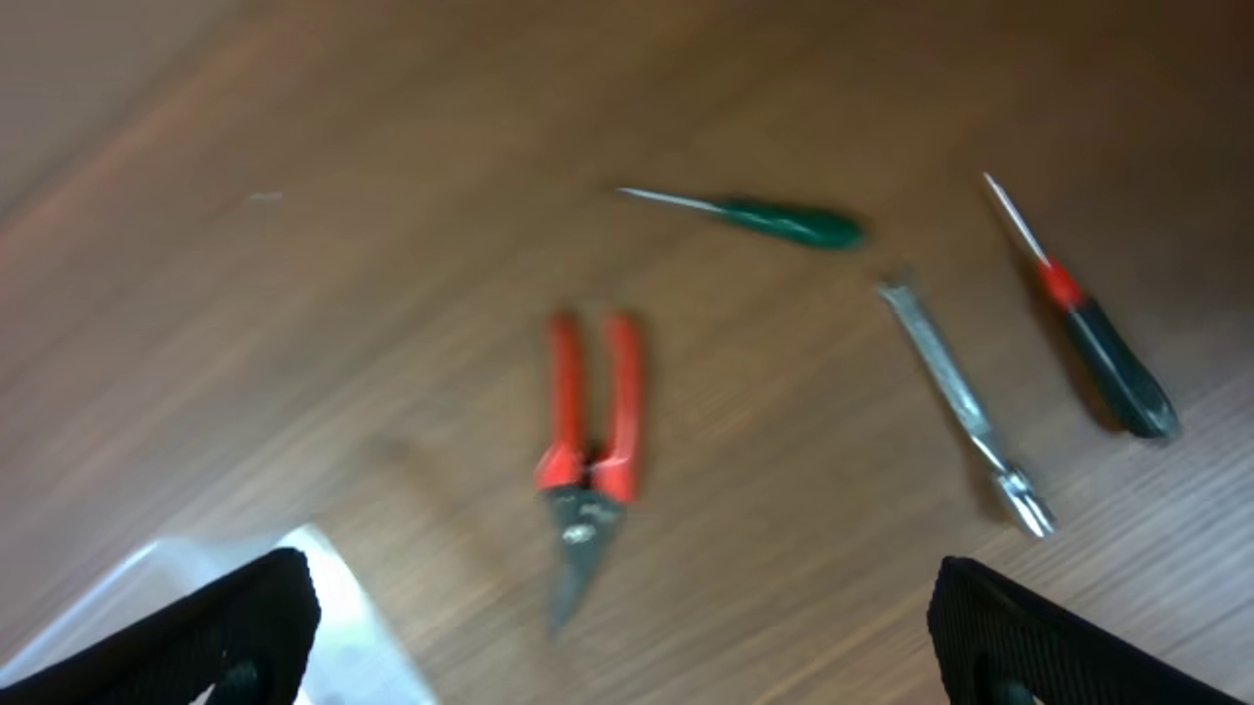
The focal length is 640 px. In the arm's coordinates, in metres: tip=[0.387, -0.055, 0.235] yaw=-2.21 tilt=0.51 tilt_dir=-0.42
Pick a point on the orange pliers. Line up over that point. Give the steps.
Orange pliers: at (584, 478)
Spot straight below the gripper: (680, 448)
Offset right in the image: about -0.050 m
Offset up in the image: about -0.016 m
Image right, in the arm's axes = (cos(yaw), sin(yaw)) = (cos(-2.21), sin(-2.21)) = (-0.597, -0.803)
Image up, in the arm's axes = (-sin(yaw), cos(yaw)) = (0.803, -0.597)
Move = offset right * image right + offset up * image up = -0.050 * (-0.597, -0.803) + (-0.016) * (0.803, -0.597) = (0.017, 0.050) m
Target = tip + move = (0.387, -0.055) + (0.017, 0.050) = (0.404, -0.005) m
Distance to move = sqrt(0.017^2 + 0.050^2) = 0.053 m
Lined up to begin with (within 0.02 m)? 0.053 >= 0.02, so no
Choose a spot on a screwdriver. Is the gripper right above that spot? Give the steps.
Screwdriver: at (1139, 402)
Spot straight below the gripper: (680, 448)
Offset right in the image: about 0.219 m
Offset up in the image: about 0.026 m
Image right, in the arm's axes = (cos(yaw), sin(yaw)) = (cos(-2.21), sin(-2.21)) = (-0.597, -0.803)
Image up, in the arm's axes = (-sin(yaw), cos(yaw)) = (0.803, -0.597)
Move = offset right * image right + offset up * image up = 0.219 * (-0.597, -0.803) + 0.026 * (0.803, -0.597) = (-0.110, -0.191) m
Target = tip + move = (0.387, -0.055) + (-0.110, -0.191) = (0.277, -0.246) m
Distance to move = sqrt((-0.110)^2 + (-0.191)^2) = 0.220 m
Lined up (within 0.02 m)? 0.220 >= 0.02, so no
